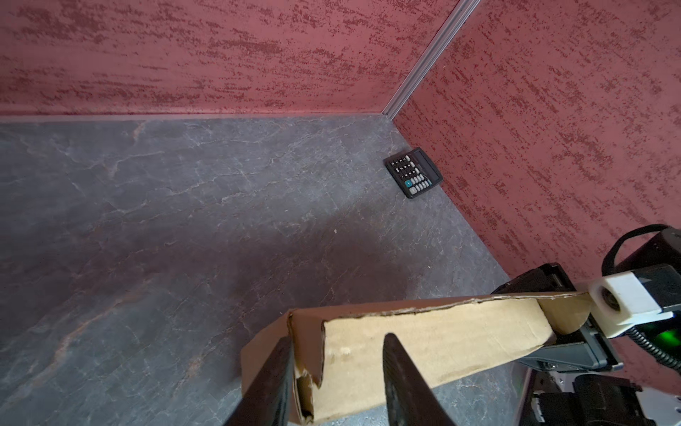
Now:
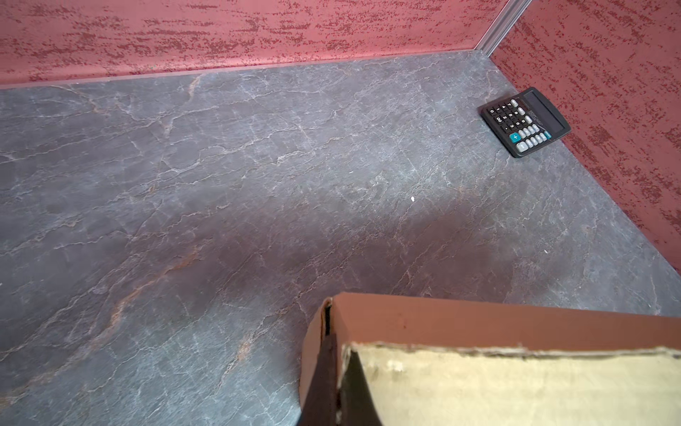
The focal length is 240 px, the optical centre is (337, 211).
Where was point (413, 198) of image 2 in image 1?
[335, 231]
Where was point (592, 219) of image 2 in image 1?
[458, 242]
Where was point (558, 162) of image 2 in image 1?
[437, 201]
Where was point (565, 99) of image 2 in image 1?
[441, 156]
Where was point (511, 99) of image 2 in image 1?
[405, 155]
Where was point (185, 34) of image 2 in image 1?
[132, 86]
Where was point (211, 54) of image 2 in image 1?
[156, 103]
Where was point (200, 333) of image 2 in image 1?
[150, 358]
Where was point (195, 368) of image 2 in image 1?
[147, 389]
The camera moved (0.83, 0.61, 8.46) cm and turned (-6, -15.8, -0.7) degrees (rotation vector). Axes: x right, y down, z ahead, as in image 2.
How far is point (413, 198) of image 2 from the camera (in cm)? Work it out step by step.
In image 1: (335, 231)
Lens distortion: small
With the camera's turn undone = (335, 231) rotated by (6, 15.8, 0.7) degrees = (403, 206)
Disparity in x = 403 − 413 = -10 px
Pixels from centre = 403 − 337 = 66 px
Depth = (focal length × move right − pixels from centre × move ahead) / disparity = (240 × 0.83 − 66 × 8.46) / (-10) = (199.2 − 558.36) / (-10) = -359.16 / (-10) = 35.9 cm
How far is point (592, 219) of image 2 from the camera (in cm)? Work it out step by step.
In image 1: (458, 242)
Lens distortion: small
With the camera's turn undone = (458, 242) rotated by (6, 15.8, 0.7) degrees = (555, 223)
Disparity in x = 555 − 592 = -37 px
Pixels from centre = 555 − 337 = 218 px
Depth = (focal length × move right − pixels from centre × move ahead) / disparity = (240 × 0.83 − 218 × 8.46) / (-37) = (199.2 − 1844.28) / (-37) = -1645.08 / (-37) = 44.5 cm
